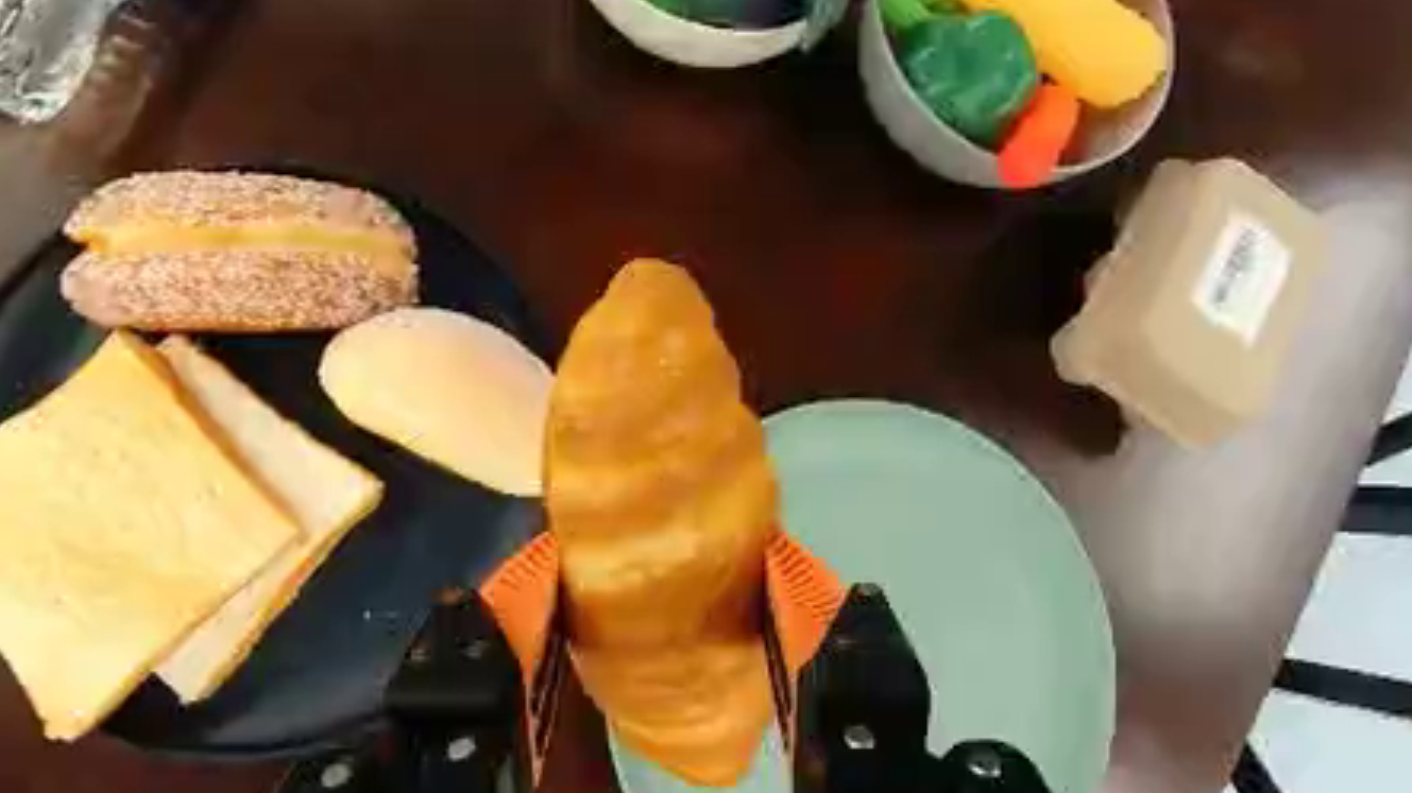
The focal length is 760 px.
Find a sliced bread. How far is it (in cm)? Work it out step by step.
Location: (87, 539)
Edges: (7, 423), (183, 636)
Span in pixels = sqrt((183 - 7)^2 + (636 - 423)^2) = 276 px
True span ≈ 10.8 cm
Depth = focal length * true span / span in pixels = 760 * 10.8 / 276 = 29.7 cm
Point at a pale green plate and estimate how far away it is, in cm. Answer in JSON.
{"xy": [992, 613], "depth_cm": 38.8}
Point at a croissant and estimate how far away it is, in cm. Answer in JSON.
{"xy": [658, 444], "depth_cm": 16.9}
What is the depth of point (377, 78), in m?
0.382
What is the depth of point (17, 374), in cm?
32.0
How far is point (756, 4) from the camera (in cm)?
33.4
